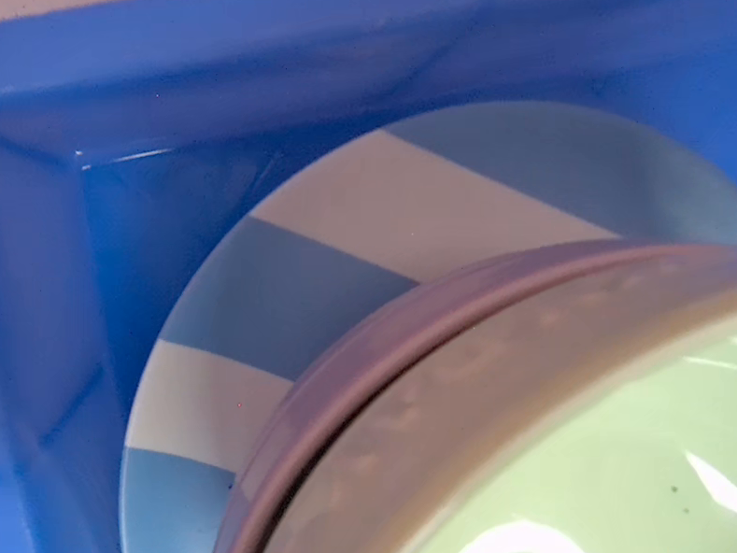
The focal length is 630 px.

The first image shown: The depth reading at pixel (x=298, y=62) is 13 cm.
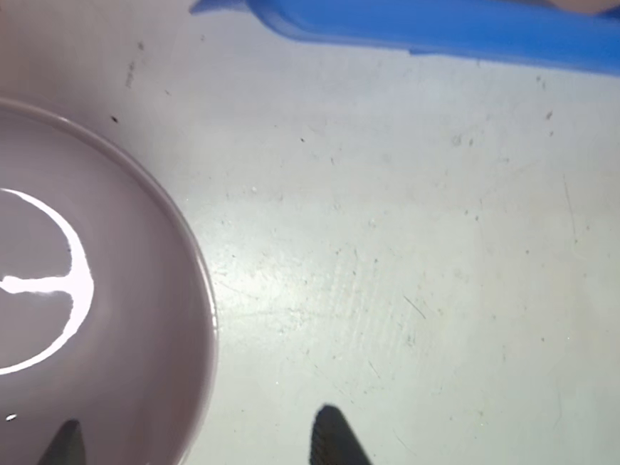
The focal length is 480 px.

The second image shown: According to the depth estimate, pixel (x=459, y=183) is 27 cm from the camera.
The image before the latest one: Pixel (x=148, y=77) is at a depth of 11 cm.
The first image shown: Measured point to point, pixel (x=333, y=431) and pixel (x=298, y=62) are 7 cm apart.
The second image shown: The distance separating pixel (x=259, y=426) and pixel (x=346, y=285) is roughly 8 cm.
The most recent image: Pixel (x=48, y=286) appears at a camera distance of 18 cm.
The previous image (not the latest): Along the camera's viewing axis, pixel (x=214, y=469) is 16 cm out.
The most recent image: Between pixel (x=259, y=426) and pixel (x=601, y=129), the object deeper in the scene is pixel (x=601, y=129).
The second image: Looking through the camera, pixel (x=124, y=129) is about 18 cm away.
